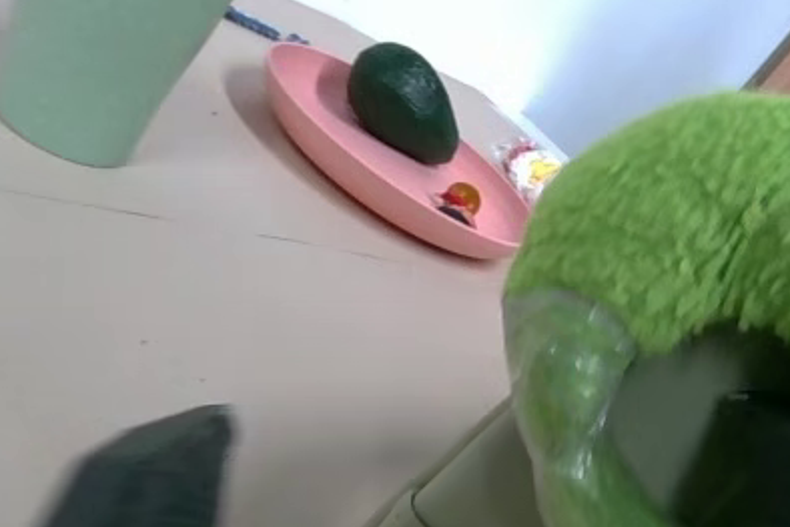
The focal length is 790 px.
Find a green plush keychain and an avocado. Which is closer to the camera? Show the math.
Green plush keychain: at (756, 211), depth ≈ 9.5 cm
Avocado: at (400, 101), depth ≈ 46.1 cm
Comparison: 9.5 < 46.1
Closer: green plush keychain
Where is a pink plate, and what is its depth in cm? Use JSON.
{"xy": [385, 181], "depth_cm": 40.2}
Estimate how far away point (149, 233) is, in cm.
28.5
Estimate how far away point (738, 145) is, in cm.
9.6
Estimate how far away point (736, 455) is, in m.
0.103
